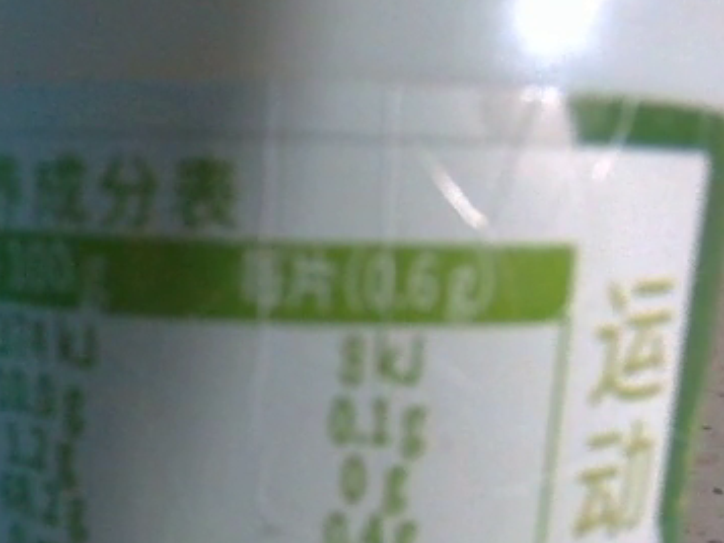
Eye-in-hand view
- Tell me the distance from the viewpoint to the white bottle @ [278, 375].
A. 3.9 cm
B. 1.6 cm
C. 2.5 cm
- A. 3.9 cm
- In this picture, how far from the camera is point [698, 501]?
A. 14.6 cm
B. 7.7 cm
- A. 14.6 cm
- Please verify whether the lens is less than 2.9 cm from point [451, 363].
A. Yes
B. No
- B. No
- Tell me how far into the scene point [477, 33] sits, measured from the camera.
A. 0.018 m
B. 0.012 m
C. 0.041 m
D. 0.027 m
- C. 0.041 m
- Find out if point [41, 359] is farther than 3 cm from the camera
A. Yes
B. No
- A. Yes
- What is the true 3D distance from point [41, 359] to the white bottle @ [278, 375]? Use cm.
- 1.3 cm
